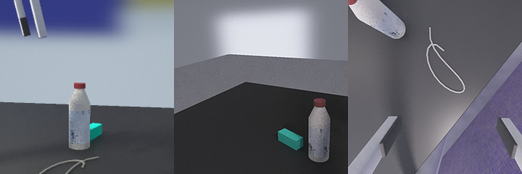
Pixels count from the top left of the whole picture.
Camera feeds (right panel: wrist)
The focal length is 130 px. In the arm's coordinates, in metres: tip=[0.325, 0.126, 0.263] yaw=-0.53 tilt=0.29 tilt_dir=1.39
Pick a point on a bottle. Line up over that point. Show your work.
Bottle: at (375, 14)
Going straight down, the gripper lands at: (459, 91)
Gap right in the image ~ -0.163 m
Gap up in the image ~ 0.156 m
Image right, in the arm's axes = (cos(yaw), sin(yaw)) = (cos(-0.53), sin(-0.53)) = (0.863, -0.506)
Image up, in the arm's axes = (-sin(yaw), cos(yaw)) = (0.506, 0.863)
Move = gap right * image right + gap up * image up = -0.163 * (0.863, -0.506) + 0.156 * (0.506, 0.863) = (-0.062, 0.217) m
New position = tip + move = (0.325, 0.126) + (-0.062, 0.217) = (0.263, 0.343) m
Length of the move = sqrt((-0.062)**2 + 0.217**2) = 0.226 m
Lined up to begin with (within 0.02 m)? 0.226 >= 0.02, so no
